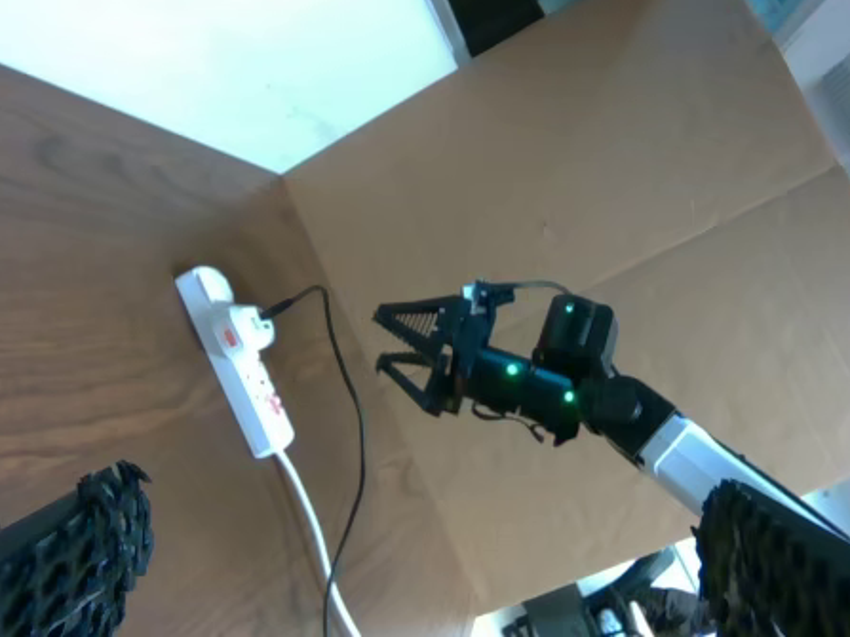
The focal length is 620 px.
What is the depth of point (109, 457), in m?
0.456
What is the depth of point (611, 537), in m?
0.957
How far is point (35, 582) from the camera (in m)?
0.075
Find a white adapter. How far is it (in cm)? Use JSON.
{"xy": [234, 331], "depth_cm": 61.0}
